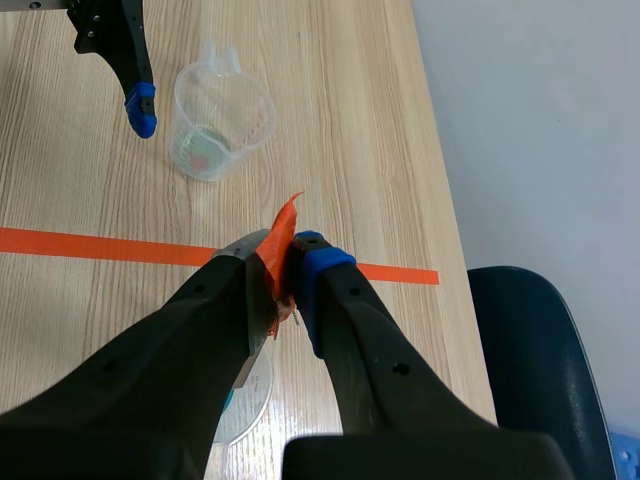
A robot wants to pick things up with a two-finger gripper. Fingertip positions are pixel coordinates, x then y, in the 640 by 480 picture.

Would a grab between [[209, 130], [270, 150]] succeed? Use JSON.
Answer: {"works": true}

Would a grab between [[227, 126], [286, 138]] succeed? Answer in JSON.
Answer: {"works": true}

